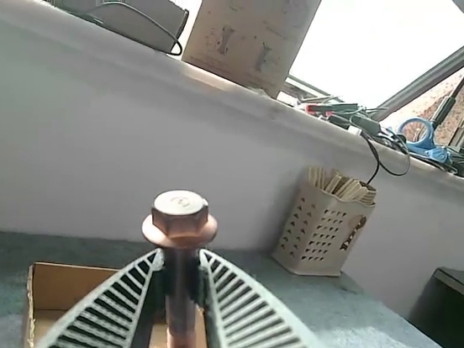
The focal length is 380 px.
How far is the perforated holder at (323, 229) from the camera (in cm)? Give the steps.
Actual size ≈ 15.2 cm
Edges: (305, 274), (336, 198)
Size in the image = √((336 - 305)² + (274 - 198)²) = 82 px
Distance = focal length · actual size / size in the image = 380 · 15.2 / 82 = 70.4 cm
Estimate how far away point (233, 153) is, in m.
0.595
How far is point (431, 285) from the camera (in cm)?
112.2
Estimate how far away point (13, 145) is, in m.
0.440
